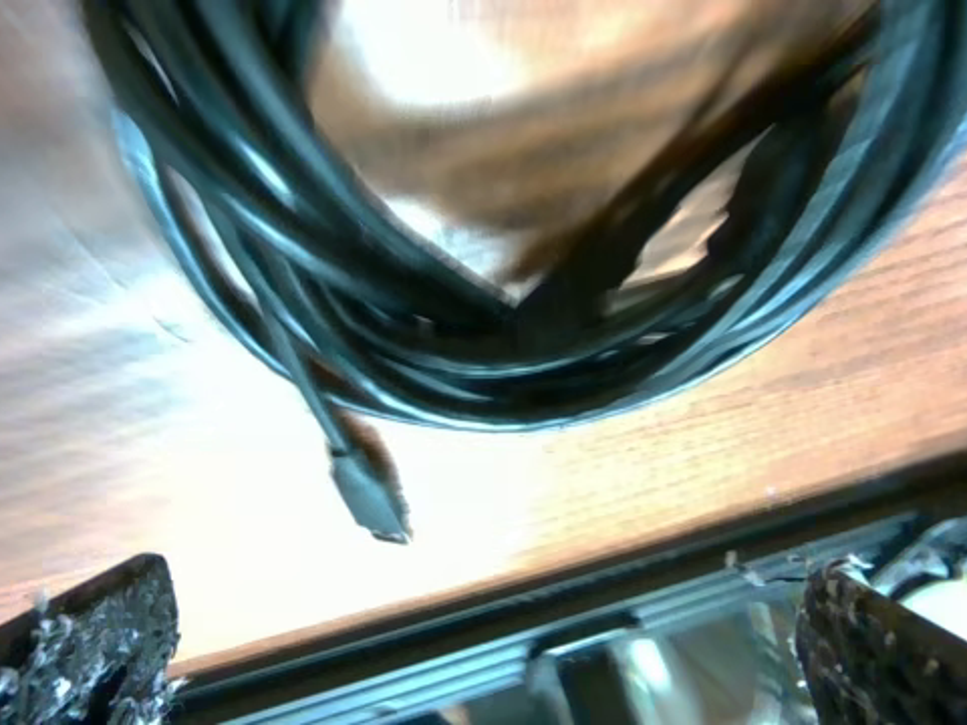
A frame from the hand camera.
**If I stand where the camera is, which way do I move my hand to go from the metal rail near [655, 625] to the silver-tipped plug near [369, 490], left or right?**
left

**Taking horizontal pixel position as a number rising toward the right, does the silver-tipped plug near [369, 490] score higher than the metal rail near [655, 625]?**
no

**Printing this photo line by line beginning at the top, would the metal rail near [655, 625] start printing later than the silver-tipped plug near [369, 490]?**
yes

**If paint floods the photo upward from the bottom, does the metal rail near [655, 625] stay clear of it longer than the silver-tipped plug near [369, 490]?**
no

